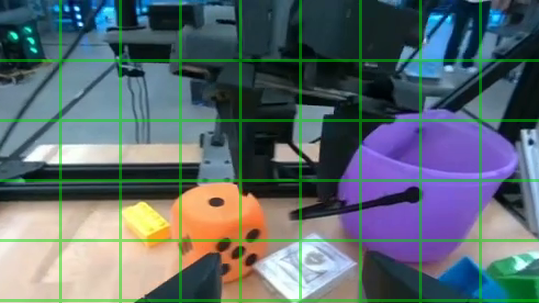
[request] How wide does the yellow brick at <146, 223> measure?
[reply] 1.5 in
